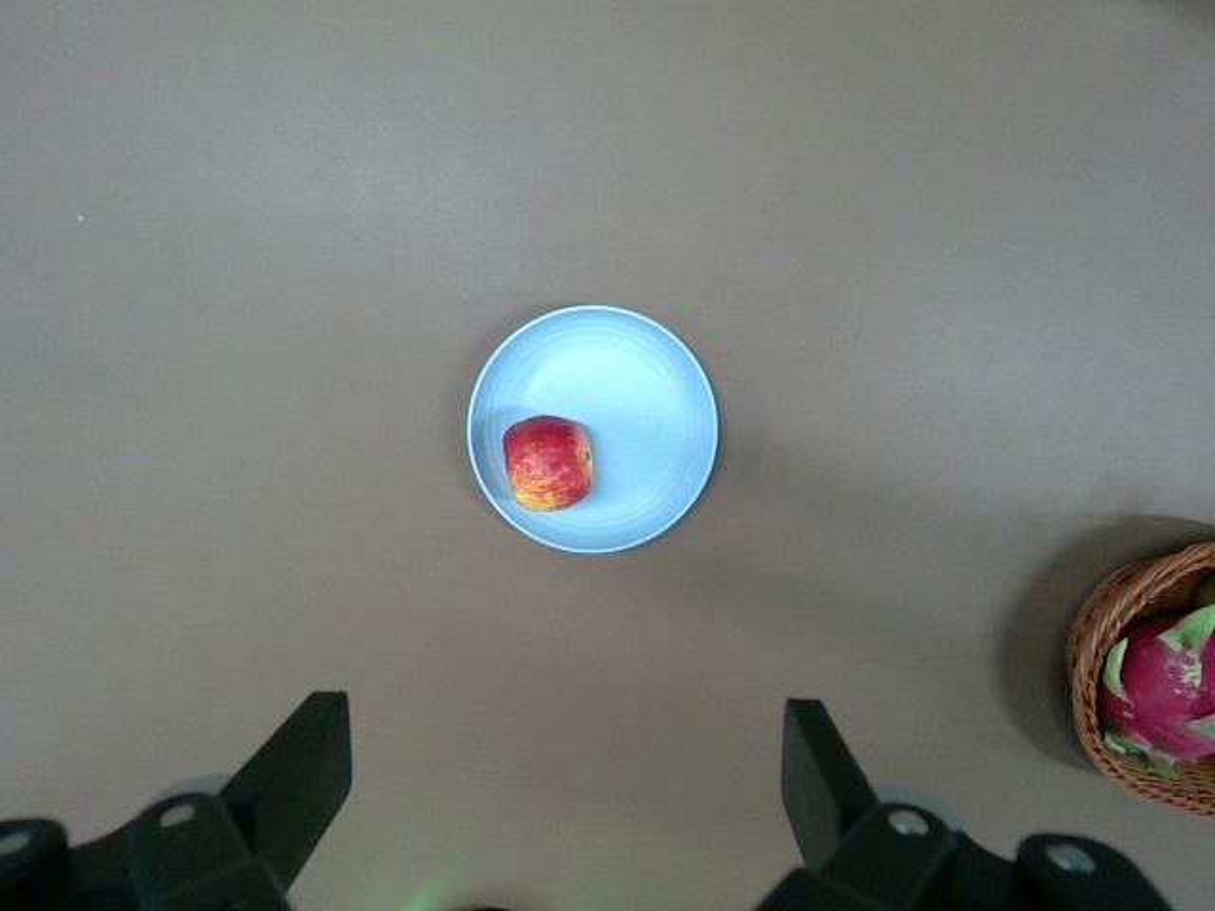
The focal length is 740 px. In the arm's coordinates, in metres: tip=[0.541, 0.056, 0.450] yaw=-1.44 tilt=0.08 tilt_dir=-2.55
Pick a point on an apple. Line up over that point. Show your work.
Apple: at (551, 465)
Spot straight below the gripper: (581, 463)
Error right in the picture: about -0.022 m
Error up in the picture: about 0.000 m
Picture right, in the arm's axes = (cos(yaw), sin(yaw)) = (cos(-1.44), sin(-1.44)) = (0.130, -0.991)
Picture up, in the arm's axes = (-sin(yaw), cos(yaw)) = (0.991, 0.130)
Move = error right * picture right + error up * picture up = -0.022 * (0.130, -0.991) + 0.000 * (0.991, 0.130) = (-0.003, 0.022) m
New position = tip + move = (0.541, 0.056) + (-0.003, 0.022) = (0.538, 0.078) m
Length of the move = sqrt((-0.003)^2 + 0.022^2) = 0.022 m
Already lined up (within 0.02 m)? 0.022 >= 0.02, so no
